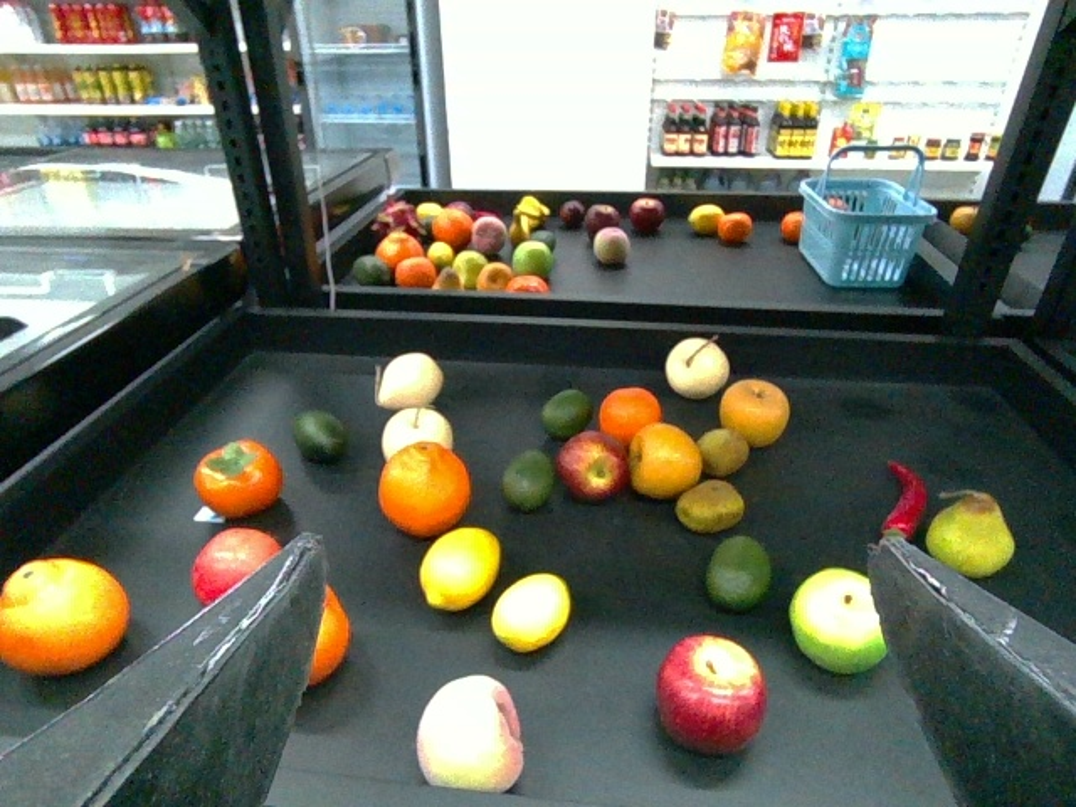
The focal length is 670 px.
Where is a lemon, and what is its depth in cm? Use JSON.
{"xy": [461, 562], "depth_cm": 61.4}
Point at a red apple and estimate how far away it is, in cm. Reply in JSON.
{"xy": [712, 685], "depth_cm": 49.4}
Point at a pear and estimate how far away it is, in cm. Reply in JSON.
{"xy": [969, 537], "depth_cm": 67.0}
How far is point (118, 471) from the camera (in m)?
0.806
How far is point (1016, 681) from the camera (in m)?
0.073
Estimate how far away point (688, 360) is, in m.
0.993
